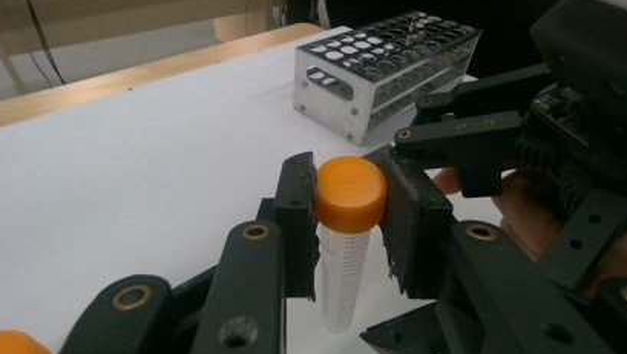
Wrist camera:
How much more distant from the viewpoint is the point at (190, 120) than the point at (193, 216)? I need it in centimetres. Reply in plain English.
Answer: Estimated 9.6 cm.
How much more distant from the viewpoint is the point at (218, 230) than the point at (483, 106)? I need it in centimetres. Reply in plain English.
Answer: Estimated 10.7 cm.
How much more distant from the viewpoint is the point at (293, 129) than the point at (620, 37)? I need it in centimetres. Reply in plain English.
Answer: Estimated 26.1 cm.
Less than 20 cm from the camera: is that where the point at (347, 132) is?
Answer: No.
